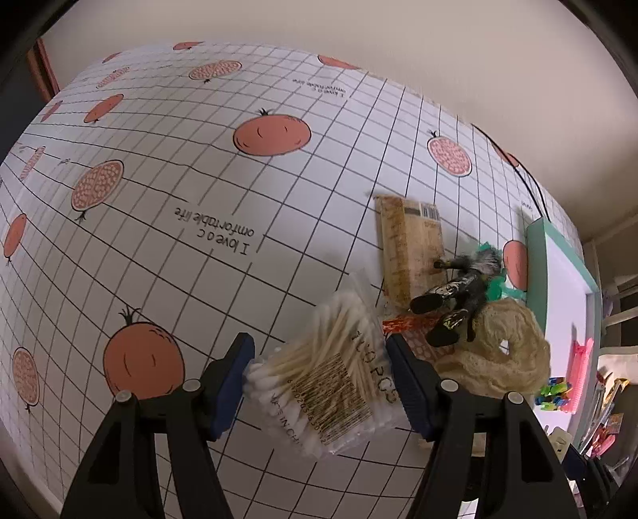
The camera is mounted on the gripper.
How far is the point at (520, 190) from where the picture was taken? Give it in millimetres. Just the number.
248

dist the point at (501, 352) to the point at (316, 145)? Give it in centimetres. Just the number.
22.3

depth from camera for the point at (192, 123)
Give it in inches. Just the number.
7.4

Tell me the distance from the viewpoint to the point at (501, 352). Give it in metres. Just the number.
0.130

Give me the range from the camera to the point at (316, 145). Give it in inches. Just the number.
7.8

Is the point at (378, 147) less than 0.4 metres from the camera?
yes

